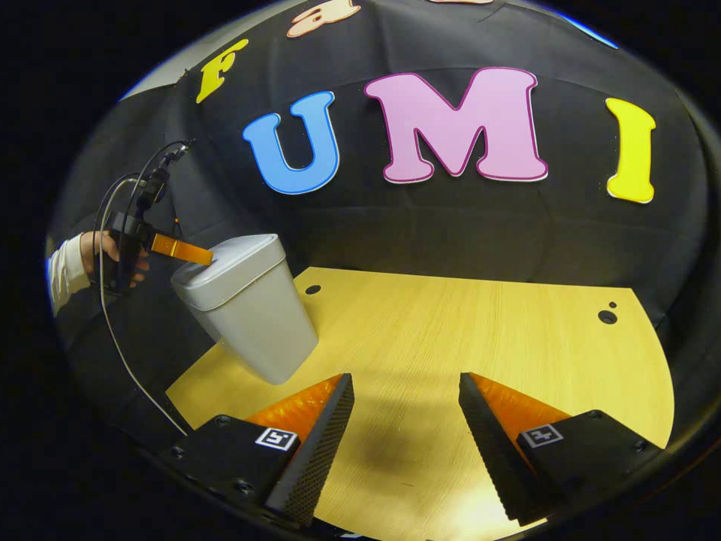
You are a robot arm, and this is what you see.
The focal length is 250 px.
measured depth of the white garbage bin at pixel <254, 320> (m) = 0.39
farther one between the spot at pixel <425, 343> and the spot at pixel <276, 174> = spot at pixel <276, 174>
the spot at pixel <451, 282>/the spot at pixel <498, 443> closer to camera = spot at pixel <498, 443>
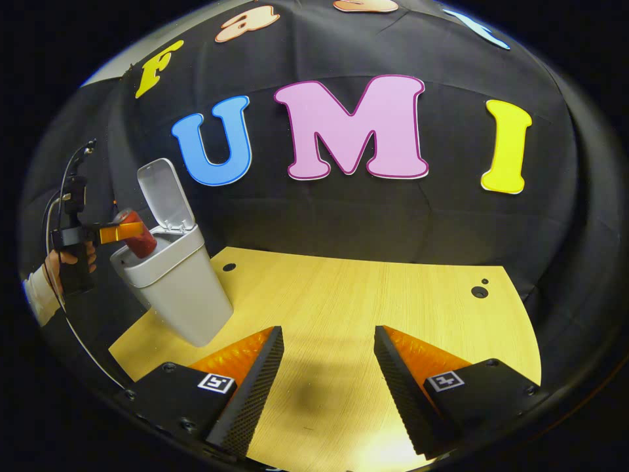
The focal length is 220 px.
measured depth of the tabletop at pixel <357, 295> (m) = 0.53
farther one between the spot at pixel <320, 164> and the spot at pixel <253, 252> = spot at pixel <253, 252>
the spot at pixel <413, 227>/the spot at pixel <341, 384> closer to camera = spot at pixel <341, 384>
